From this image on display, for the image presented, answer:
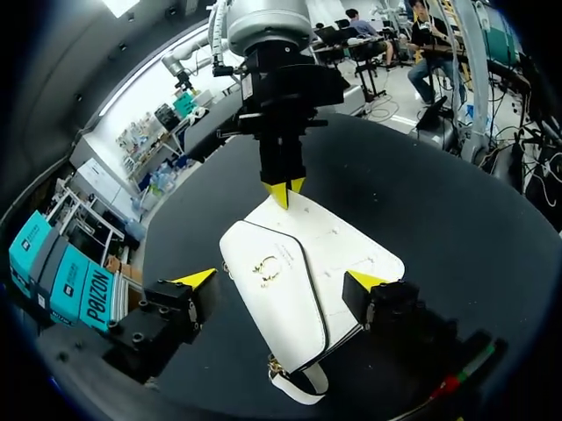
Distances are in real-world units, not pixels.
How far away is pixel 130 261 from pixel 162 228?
325.5 centimetres

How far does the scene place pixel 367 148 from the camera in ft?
0.974

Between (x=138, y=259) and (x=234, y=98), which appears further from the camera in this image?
(x=138, y=259)

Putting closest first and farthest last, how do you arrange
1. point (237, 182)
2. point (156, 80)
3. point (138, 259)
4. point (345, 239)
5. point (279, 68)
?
point (279, 68) < point (345, 239) < point (237, 182) < point (138, 259) < point (156, 80)

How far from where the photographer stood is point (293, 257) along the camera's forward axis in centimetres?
18.8

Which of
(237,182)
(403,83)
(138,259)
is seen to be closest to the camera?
(237,182)

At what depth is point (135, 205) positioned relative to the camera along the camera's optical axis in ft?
10.472

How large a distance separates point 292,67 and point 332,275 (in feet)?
0.593

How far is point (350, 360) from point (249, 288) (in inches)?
5.44

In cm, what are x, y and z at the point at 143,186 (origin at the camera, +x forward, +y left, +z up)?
(347.9, 321.2, 53.8)

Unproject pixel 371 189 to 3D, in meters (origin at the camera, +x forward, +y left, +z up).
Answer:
(0.246, -0.131, 0.028)

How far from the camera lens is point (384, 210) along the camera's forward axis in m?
0.218

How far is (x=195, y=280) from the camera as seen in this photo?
88mm

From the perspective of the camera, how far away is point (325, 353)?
11.9 cm

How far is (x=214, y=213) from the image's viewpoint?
1.322 ft

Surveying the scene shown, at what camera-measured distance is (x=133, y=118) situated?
2.945 metres

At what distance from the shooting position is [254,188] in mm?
386

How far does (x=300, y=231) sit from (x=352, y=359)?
0.157 meters

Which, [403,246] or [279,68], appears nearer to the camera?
[279,68]

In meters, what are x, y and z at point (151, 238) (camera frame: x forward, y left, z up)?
(0.533, 0.452, -0.101)

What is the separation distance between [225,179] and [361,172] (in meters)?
0.345

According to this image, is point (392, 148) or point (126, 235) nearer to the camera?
point (392, 148)

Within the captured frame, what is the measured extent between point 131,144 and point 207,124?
3849 millimetres
